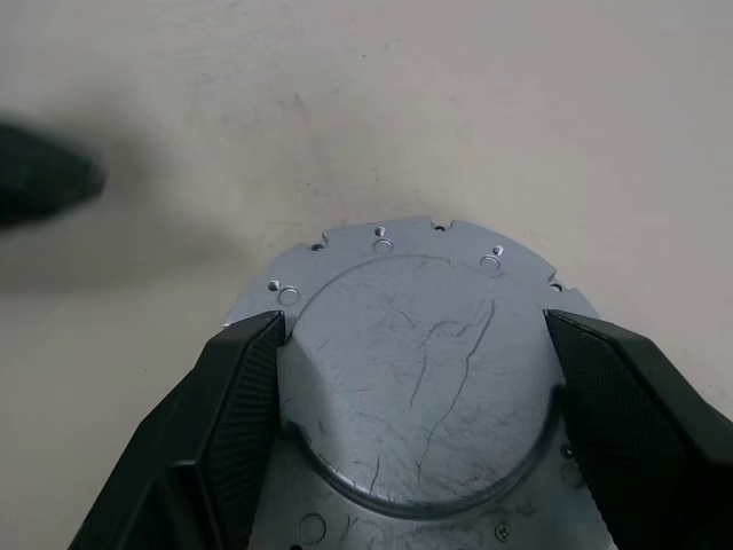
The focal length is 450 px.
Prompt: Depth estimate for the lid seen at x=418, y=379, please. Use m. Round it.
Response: Roughly 0.09 meters.

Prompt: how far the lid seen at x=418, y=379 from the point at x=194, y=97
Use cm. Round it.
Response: Roughly 16 centimeters.

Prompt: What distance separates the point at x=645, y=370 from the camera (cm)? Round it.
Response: Roughly 7 centimeters.

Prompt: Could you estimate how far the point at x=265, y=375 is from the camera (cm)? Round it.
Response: Roughly 8 centimeters.

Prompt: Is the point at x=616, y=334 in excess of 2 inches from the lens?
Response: Yes.

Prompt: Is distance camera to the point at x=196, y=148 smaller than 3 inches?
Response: No.

